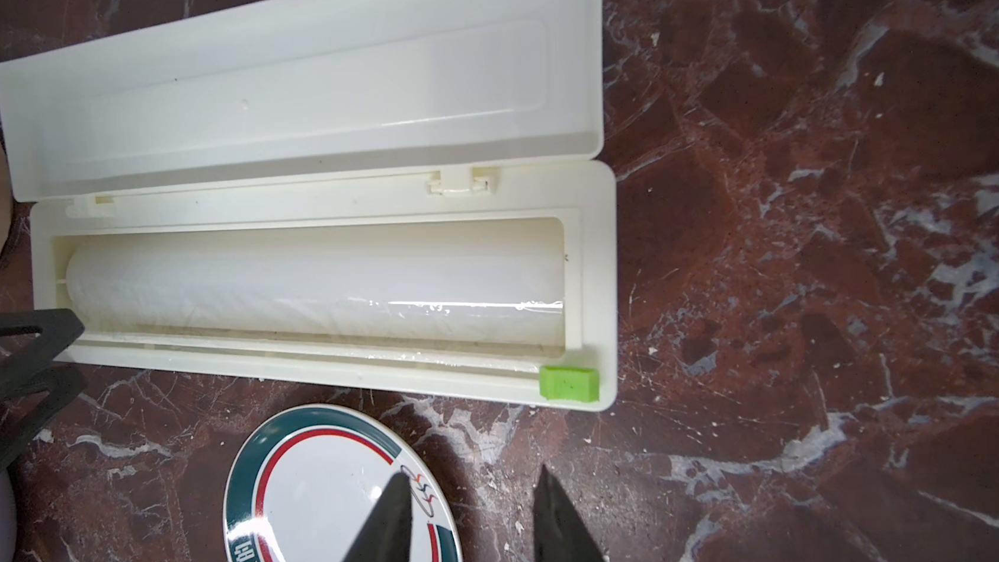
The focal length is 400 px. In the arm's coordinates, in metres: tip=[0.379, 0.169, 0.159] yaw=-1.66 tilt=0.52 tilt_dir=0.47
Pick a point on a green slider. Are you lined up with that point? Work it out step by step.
Green slider: pixel (567, 383)
Going straight down, the gripper lands at: (523, 390)
Error right in the picture ≈ 0.017 m
Error up in the picture ≈ 0.007 m
Picture right, in the arm's axes = (cos(yaw), sin(yaw)) = (cos(-1.66), sin(-1.66)) = (-0.089, -0.996)
Picture up, in the arm's axes = (-sin(yaw), cos(yaw)) = (0.996, -0.089)
Move = error right × picture right + error up × picture up = 0.017 × (-0.089, -0.996) + 0.007 × (0.996, -0.089) = (0.005, -0.018) m
Target = tip + move = (0.379, 0.169) + (0.005, -0.018) = (0.384, 0.151) m
Length of the move = √(0.005² + (-0.018)²) = 0.019 m
Lined up (within 0.02 m)? 0.019 < 0.02, so yes
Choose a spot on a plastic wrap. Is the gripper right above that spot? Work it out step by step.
Plastic wrap: pixel (314, 285)
Going straight down, the gripper lands at: (523, 390)
Error right in the picture ≈ -0.105 m
Error up in the picture ≈ 0.037 m
Picture right, in the arm's axes = (cos(yaw), sin(yaw)) = (cos(-1.66), sin(-1.66)) = (-0.089, -0.996)
Picture up, in the arm's axes = (-sin(yaw), cos(yaw)) = (0.996, -0.089)
Move = error right × picture right + error up × picture up = -0.105 × (-0.089, -0.996) + 0.037 × (0.996, -0.089) = (0.046, 0.101) m
Target = tip + move = (0.379, 0.169) + (0.046, 0.101) = (0.425, 0.270) m
Length of the move = √(0.046² + 0.101²) = 0.111 m
Lined up (within 0.02 m)? 0.111 ≥ 0.02, so no
